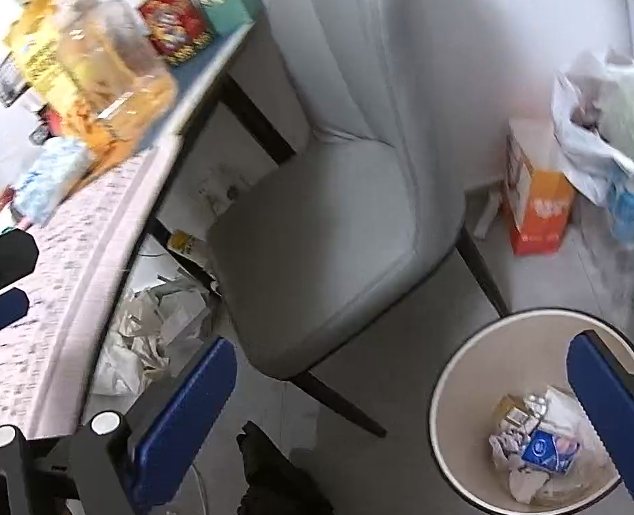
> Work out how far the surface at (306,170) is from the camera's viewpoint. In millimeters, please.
811 millimeters
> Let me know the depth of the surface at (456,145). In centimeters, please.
94.2 centimeters
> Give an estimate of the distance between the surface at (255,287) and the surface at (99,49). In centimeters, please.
42.8 centimeters
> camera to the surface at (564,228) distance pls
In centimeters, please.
83.0 centimeters
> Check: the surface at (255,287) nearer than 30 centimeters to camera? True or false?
false
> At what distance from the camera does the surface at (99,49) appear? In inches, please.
17.2 inches
